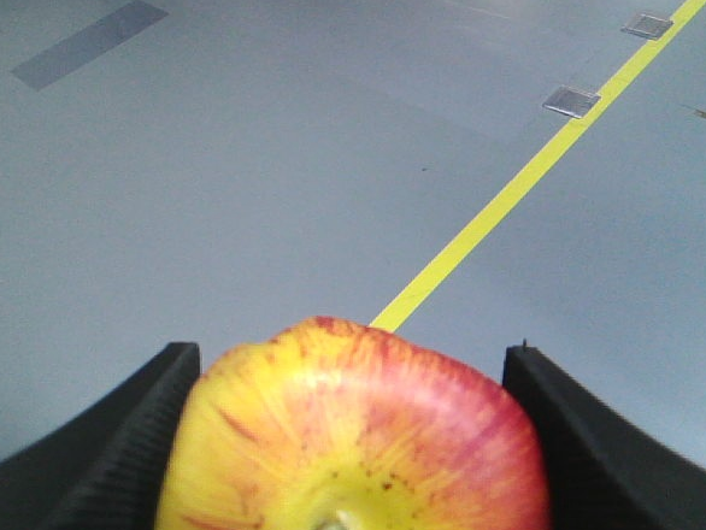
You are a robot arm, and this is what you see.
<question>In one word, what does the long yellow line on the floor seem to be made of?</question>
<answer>Tape</answer>
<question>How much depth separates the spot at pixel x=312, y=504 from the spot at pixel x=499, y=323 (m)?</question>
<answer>1.16</answer>
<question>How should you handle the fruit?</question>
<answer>Grip it gently but securely so that it doesn't bruise or slip.</answer>
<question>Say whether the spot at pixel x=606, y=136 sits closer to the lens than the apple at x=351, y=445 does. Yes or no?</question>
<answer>no</answer>
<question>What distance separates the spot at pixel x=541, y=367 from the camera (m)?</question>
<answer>0.10</answer>
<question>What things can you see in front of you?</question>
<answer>I can see a round red and yellow fruit between two dark gripper fingers, and a grey floor with a yellow line and some small patches on it.</answer>
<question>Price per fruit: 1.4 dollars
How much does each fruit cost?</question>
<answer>1.4 dollars</answer>
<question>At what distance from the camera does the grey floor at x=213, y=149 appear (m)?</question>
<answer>1.77</answer>
